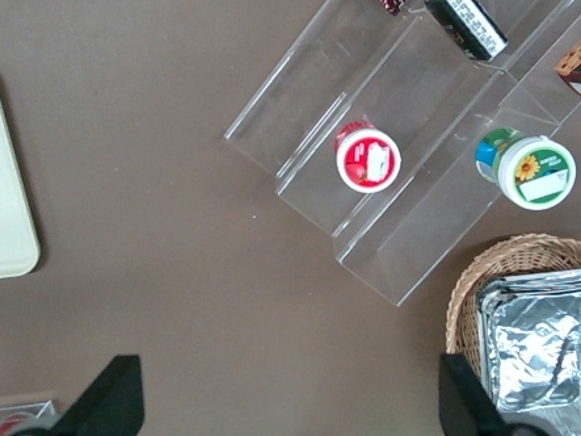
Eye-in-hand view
Q: Depth estimate for the point at (480, 57), please. Tell me briefly.
A: 42.0 cm from the camera.
Q: What's the range from the camera to the point at (294, 83)? Tell me briefly.
A: Roughly 56.2 cm.
Q: How far do you reckon the point at (253, 306) is from the point at (294, 83)? Tell me briefly.
A: I get 27.4 cm.
Q: Distance, the point at (399, 275) to the point at (17, 239)? Tell me briefly.
A: That's roughly 43.5 cm.
